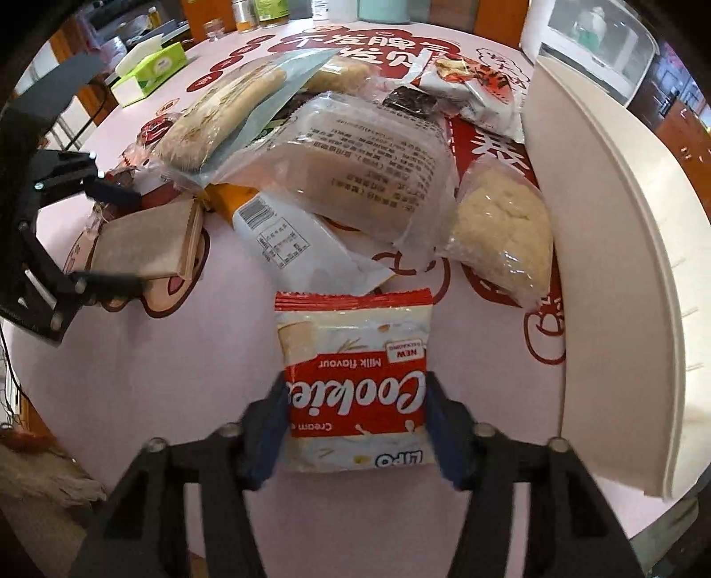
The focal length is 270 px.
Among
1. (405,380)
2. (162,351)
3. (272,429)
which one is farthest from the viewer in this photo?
(162,351)

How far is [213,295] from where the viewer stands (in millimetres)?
138

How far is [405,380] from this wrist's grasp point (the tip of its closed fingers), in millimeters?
34

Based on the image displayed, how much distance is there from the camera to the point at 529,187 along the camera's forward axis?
0.430 ft

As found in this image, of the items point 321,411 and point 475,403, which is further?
point 475,403

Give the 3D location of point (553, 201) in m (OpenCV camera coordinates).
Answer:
(0.136, -0.072, 0.141)

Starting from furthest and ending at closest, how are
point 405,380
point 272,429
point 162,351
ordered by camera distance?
point 162,351, point 405,380, point 272,429

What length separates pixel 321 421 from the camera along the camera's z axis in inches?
3.88

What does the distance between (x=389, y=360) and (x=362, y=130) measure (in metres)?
0.108

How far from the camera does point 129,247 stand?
0.448ft

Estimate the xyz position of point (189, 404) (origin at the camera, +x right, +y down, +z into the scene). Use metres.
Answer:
(-0.090, 0.053, 0.119)

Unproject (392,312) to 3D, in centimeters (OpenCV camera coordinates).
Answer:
(1.4, 0.3, 10.7)

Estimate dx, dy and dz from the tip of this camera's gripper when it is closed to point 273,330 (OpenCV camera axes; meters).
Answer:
(-0.043, -0.025, 0.002)

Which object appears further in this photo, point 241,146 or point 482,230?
point 241,146

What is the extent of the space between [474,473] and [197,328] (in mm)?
144

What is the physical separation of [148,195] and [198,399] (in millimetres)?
177

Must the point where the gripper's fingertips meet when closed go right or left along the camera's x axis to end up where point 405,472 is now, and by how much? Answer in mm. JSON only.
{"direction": "right", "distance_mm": 22}

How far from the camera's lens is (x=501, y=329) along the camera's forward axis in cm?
13.1

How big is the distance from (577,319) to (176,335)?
226mm

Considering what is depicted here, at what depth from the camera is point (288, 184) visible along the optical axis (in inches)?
4.66

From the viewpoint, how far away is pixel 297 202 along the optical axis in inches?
5.01

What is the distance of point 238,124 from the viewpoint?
13.8 centimetres

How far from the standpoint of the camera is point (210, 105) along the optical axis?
0.139 metres

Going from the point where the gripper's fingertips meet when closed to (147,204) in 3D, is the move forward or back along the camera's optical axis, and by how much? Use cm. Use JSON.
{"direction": "forward", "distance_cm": 3.3}

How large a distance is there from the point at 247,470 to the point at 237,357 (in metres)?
0.076

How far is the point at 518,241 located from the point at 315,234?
10.1 cm

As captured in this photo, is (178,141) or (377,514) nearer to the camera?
(377,514)
